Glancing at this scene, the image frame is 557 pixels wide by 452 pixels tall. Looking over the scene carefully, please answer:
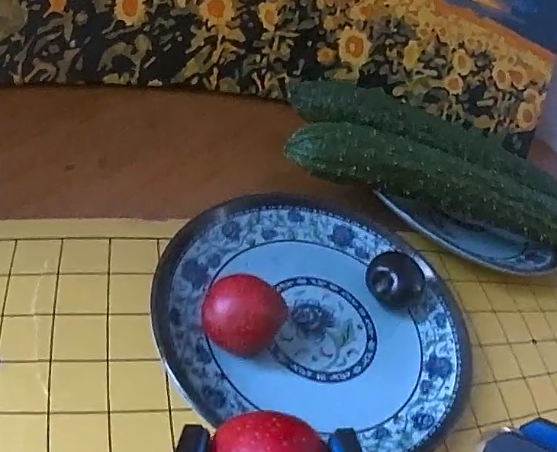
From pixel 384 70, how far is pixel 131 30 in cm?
20.1

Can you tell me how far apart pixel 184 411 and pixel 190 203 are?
12.3 centimetres

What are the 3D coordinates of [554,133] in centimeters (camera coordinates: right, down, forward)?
(34.0, -13.2, 50.5)

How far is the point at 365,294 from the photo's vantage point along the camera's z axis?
228mm

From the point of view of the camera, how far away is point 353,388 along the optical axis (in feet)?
0.611

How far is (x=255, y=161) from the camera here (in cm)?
29.9

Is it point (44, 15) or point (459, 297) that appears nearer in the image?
point (459, 297)

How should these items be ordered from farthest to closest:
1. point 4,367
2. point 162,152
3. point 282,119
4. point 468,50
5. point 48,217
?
point 468,50
point 282,119
point 162,152
point 48,217
point 4,367

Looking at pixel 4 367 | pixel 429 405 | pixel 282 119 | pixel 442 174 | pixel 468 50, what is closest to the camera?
pixel 4 367

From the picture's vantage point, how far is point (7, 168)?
242 mm

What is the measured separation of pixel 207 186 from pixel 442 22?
0.843ft

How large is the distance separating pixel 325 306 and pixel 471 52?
0.298m

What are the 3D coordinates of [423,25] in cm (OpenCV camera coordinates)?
(12.1, -17.5, 35.9)

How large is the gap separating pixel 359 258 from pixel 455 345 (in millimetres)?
67

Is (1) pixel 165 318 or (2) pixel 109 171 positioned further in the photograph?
(2) pixel 109 171

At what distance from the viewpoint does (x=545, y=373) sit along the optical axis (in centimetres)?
23.1

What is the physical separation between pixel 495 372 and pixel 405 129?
15.3cm

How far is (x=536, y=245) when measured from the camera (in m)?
0.302

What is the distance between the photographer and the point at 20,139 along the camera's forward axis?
10.38 inches

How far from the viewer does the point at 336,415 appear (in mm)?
175

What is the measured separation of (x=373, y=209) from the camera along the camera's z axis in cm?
29.0

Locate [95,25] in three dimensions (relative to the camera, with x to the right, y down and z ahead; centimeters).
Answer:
(-12.9, -15.3, 30.2)
